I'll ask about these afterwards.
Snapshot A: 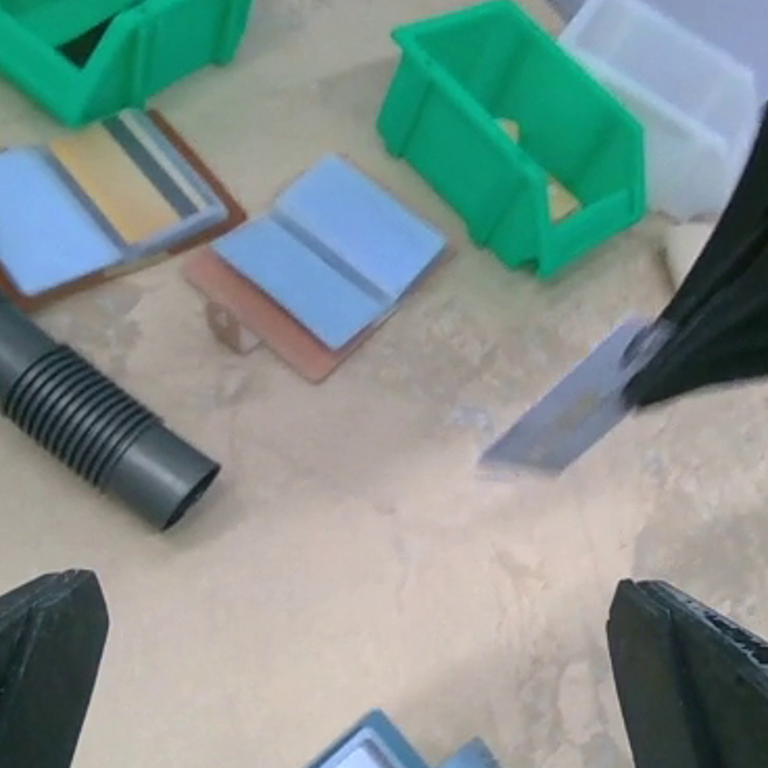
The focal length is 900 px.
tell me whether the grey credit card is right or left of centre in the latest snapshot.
Right.
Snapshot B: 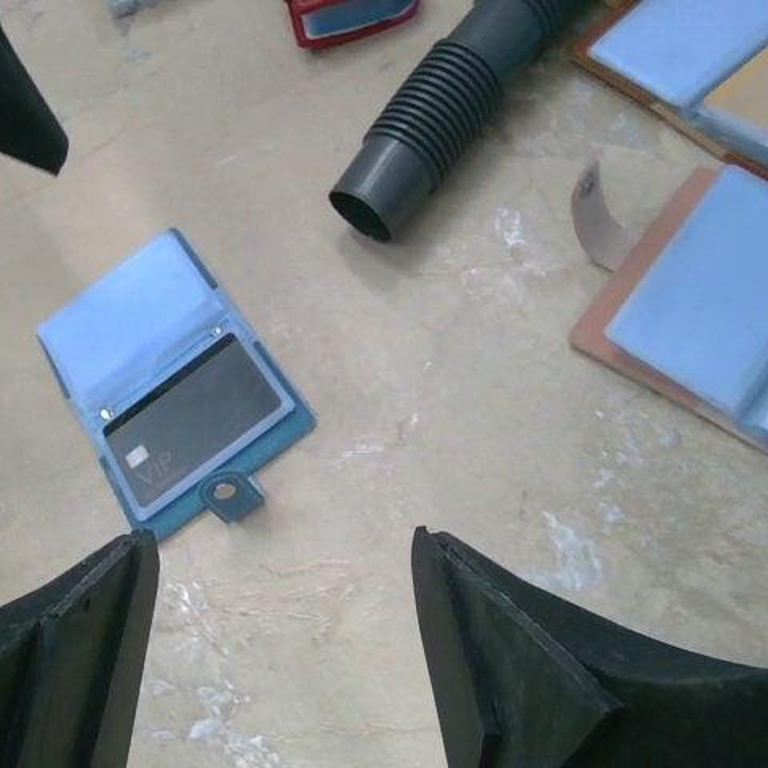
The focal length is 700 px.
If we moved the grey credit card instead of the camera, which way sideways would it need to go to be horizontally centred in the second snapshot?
Right.
